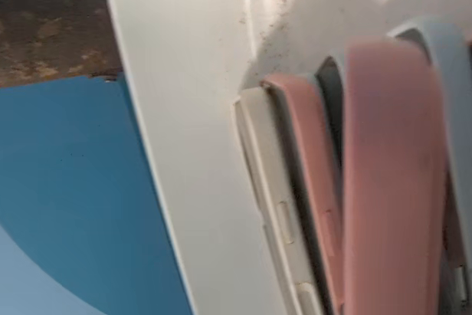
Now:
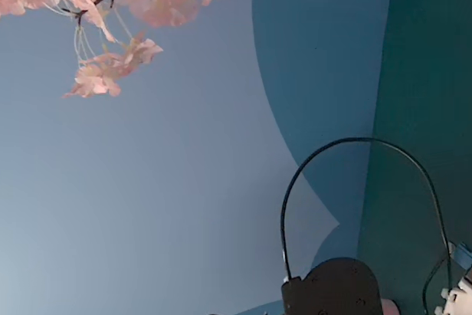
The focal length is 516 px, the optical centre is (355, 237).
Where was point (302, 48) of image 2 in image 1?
[59, 198]
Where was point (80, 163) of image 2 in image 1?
out of view
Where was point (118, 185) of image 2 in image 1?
out of view
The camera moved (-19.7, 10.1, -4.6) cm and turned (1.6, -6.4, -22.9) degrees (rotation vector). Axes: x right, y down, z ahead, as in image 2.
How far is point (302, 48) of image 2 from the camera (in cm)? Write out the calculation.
Match in image 1: (59, 198)
Lens distortion: small, but non-square pixels can throw off triangulation
Depth by eye ≈ 79.4 cm
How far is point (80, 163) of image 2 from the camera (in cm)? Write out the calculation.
Match in image 1: out of view, so can't triangulate
Depth by eye ≈ 73.4 cm
